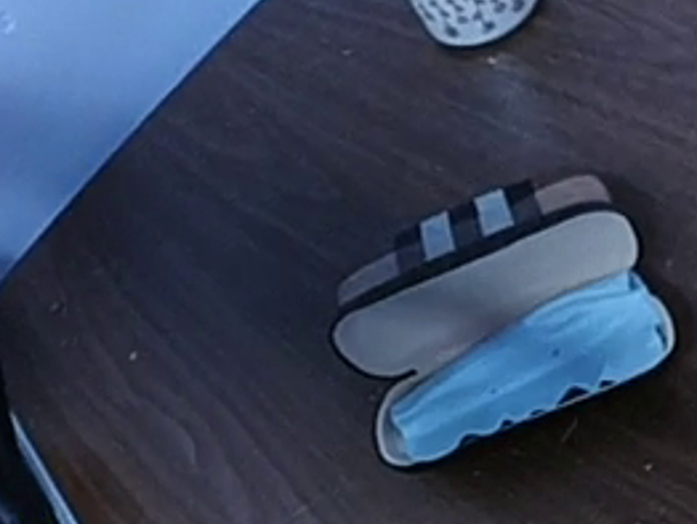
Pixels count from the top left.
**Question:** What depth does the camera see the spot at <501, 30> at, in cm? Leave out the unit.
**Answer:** 59.1

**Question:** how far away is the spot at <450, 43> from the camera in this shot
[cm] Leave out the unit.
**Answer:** 61.1

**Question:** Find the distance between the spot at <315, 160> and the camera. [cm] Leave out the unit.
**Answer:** 62.8

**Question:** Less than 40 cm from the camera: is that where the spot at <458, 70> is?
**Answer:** No.

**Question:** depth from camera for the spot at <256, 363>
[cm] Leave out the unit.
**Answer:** 55.5

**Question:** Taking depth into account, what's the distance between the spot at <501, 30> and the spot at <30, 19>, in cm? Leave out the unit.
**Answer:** 40.6

